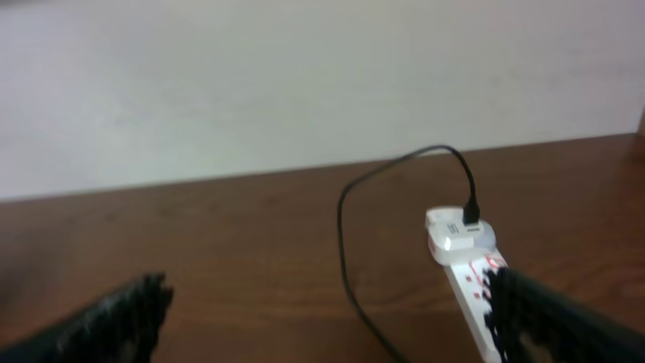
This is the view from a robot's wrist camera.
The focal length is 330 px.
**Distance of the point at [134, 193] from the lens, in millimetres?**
690 millimetres

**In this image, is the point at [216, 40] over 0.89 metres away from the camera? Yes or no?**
no

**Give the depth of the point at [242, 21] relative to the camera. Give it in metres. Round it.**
0.54 metres

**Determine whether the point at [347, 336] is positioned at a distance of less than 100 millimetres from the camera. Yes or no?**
no

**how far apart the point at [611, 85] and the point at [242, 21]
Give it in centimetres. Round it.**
66 centimetres

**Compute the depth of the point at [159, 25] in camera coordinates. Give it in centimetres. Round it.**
54 centimetres

